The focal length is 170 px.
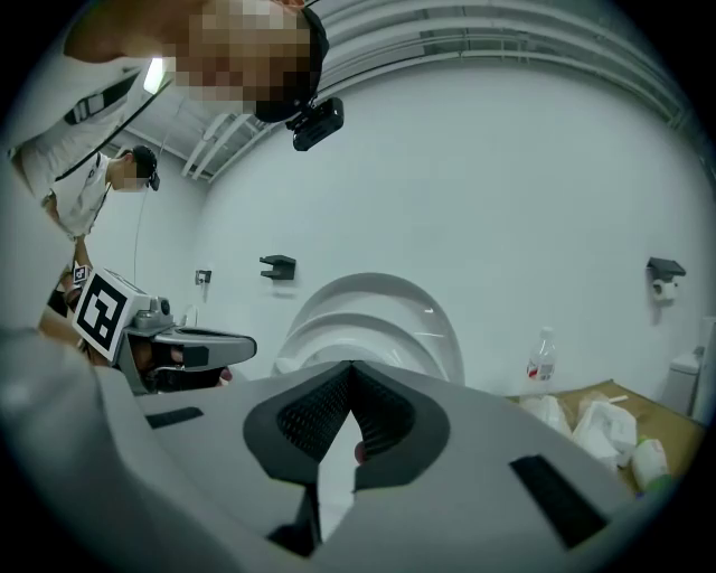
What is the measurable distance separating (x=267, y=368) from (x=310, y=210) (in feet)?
2.701

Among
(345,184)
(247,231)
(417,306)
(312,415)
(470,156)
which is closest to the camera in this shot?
(312,415)

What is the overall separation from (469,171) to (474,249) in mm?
309

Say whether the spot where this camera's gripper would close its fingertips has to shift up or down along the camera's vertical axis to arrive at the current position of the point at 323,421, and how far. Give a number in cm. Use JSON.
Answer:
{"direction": "down", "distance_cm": 2.4}

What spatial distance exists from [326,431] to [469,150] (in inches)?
34.26

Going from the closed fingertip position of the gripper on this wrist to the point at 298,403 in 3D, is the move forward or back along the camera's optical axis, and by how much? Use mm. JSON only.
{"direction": "back", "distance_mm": 46}

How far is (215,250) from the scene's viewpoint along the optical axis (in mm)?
1269

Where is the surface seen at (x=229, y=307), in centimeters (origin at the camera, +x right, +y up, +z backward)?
(-85.2, -16.9, -98.9)

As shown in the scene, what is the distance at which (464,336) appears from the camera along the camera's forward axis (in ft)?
1.402

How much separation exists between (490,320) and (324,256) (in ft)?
2.067

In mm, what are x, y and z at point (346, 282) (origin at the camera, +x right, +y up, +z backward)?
(-19, -1, -351)

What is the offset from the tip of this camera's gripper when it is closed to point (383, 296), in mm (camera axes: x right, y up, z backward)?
(63, 26, -228)

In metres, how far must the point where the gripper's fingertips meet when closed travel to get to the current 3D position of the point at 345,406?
0.031

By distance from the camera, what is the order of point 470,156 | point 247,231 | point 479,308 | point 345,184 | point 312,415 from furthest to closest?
point 247,231
point 345,184
point 470,156
point 479,308
point 312,415

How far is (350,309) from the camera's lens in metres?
0.351

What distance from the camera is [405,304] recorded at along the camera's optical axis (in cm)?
31.3

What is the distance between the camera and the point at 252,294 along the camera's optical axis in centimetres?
88.6

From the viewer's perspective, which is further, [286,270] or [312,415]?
[286,270]

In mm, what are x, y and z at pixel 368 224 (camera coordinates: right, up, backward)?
(51, 223, -630)

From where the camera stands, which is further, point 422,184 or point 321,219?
point 321,219

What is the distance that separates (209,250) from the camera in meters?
1.339

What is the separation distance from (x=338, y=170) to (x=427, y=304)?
78.8cm

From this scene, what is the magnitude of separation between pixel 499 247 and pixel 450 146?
1.541 ft

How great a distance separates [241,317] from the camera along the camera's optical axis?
0.909m

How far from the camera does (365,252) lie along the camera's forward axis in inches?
24.26

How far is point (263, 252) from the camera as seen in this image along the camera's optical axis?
2.947ft

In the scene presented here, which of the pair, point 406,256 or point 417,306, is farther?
point 406,256
